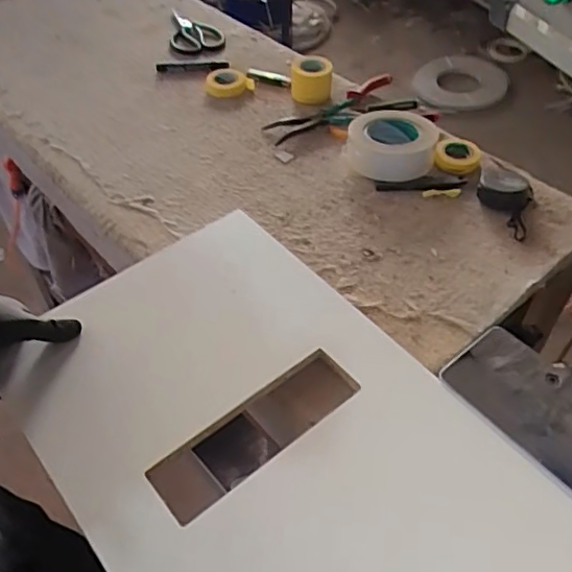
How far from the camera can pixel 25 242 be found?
1.410m

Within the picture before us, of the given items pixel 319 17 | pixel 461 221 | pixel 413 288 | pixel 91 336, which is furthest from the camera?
pixel 319 17

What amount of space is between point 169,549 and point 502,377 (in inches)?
14.13

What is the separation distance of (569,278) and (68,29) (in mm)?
980

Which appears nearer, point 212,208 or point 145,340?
point 145,340

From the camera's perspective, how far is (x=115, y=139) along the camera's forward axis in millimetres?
907

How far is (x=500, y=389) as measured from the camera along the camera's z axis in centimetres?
60.5

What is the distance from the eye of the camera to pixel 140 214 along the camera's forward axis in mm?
814

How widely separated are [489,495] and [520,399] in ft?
0.332

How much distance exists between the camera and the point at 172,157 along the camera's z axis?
35.19 inches

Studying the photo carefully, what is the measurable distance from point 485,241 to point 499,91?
1.906 meters

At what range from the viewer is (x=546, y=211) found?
2.636 ft

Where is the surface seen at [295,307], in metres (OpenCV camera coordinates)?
(0.011, 0.024, 0.670)

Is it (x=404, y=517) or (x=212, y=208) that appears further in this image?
(x=212, y=208)

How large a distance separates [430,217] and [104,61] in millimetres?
666

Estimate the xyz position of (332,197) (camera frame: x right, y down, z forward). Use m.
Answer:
(0.063, -0.120, 0.825)

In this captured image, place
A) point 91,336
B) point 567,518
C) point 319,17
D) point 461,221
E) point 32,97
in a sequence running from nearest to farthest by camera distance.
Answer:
point 567,518 → point 91,336 → point 461,221 → point 32,97 → point 319,17

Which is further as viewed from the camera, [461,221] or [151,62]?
[151,62]

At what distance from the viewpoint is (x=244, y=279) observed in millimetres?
700

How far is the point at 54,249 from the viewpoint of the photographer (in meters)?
1.185

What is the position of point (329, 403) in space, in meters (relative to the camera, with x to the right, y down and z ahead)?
(0.043, 0.118, 0.606)

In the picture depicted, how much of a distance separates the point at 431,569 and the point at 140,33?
1017 mm

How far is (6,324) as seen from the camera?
1.932 ft
